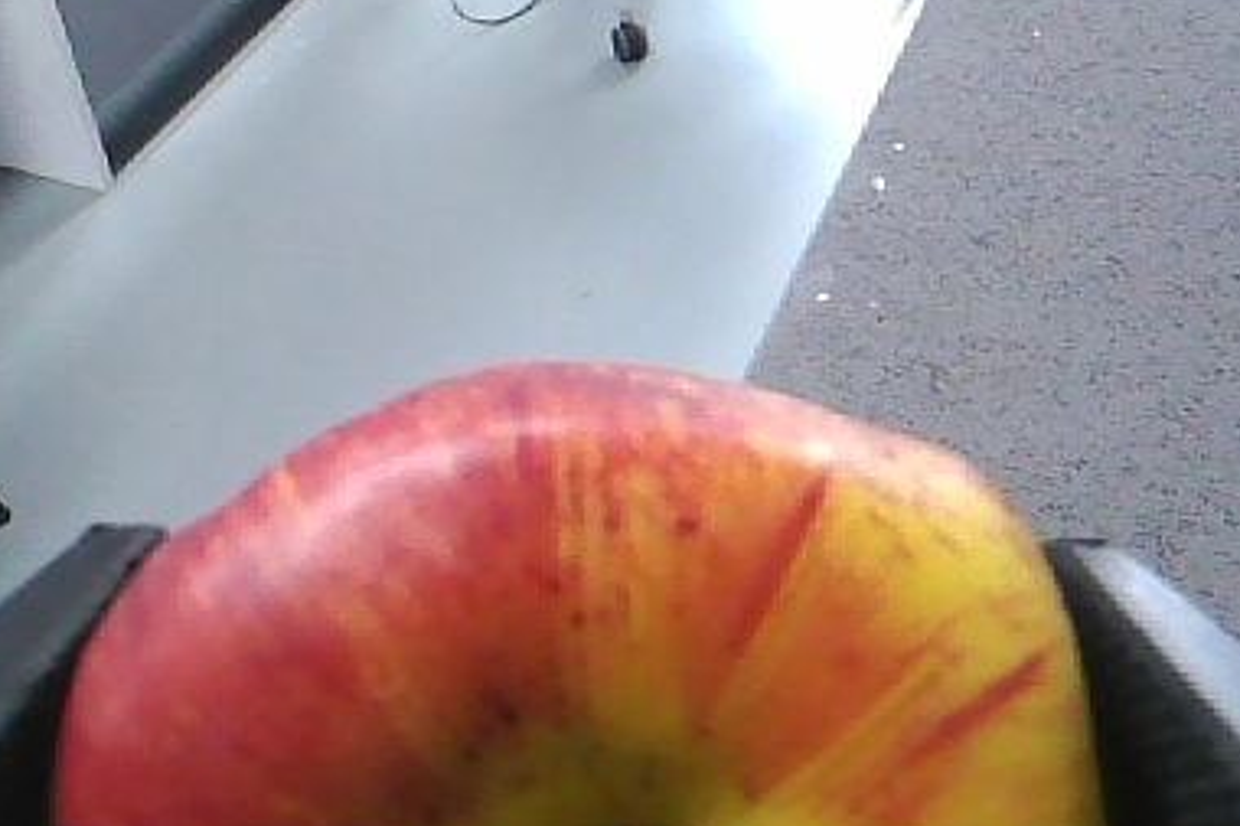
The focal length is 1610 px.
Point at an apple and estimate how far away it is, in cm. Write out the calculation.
Location: (602, 719)
Opposite edges: (63, 721), (1088, 721)
Span in pixels = 1088 - 63 = 1025 px
Real span ~ 6.0 cm
Depth = focal length * real span / span in pixels = 1610 * 6.0 / 1025 = 9.4 cm
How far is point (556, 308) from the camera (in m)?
1.984
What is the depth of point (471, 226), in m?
2.111
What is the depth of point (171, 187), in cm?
221.4
